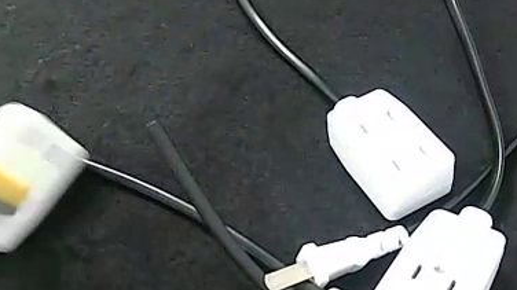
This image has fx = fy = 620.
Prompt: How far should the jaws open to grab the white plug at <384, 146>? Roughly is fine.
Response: 3 centimetres

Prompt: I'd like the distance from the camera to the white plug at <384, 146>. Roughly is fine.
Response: 23 centimetres

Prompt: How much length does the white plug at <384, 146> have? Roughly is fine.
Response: 5 centimetres

